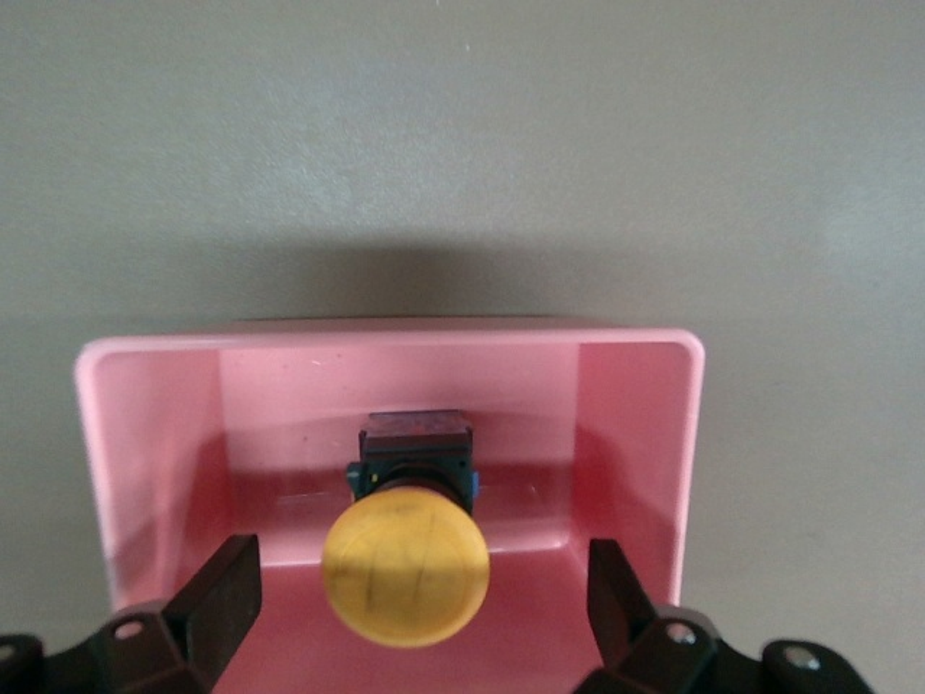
> Would a 0.66 inches slot accommodate the yellow cap at (406, 555) widthwise? Format: JSON
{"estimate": false}
> which is nearer, the pink tray at (220, 433) or the yellow cap at (406, 555)
Format: JSON
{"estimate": "yellow cap"}
